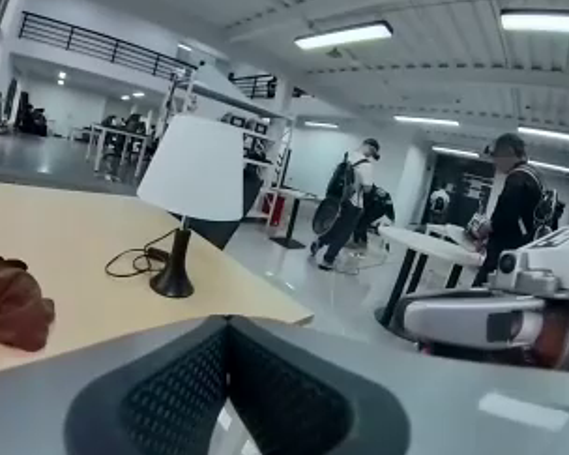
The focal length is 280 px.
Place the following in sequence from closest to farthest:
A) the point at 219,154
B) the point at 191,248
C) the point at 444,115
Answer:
1. the point at 219,154
2. the point at 191,248
3. the point at 444,115

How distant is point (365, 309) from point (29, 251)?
102.69 inches

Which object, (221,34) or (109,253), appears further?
(221,34)

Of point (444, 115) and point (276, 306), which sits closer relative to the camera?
point (276, 306)

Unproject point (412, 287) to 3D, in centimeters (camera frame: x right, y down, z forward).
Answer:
(118.2, 56.5, 260.8)

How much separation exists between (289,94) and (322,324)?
377.8 cm

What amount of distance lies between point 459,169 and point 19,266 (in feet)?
21.69

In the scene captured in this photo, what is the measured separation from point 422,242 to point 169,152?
2.25m

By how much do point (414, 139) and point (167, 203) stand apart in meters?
5.63

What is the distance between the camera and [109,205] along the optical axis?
3.262 feet

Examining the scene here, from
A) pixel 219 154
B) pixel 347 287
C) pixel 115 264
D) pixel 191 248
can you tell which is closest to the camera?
pixel 219 154

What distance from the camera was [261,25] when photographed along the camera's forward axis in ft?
9.81

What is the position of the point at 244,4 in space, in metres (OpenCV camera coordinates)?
(-0.385, -2.692, 2.753)

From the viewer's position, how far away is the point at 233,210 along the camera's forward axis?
50.3 centimetres

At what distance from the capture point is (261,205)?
15.086 ft

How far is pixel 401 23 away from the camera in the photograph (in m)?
2.59

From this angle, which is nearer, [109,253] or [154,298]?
[154,298]

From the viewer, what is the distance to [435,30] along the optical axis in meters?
2.56

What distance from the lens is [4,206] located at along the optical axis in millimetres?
610

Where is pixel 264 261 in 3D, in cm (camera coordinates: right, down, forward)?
(-21.0, 37.4, 314.0)

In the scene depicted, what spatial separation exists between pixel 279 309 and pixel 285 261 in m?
2.71

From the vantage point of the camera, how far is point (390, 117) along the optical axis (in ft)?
15.95

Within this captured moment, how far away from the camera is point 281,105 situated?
4524mm
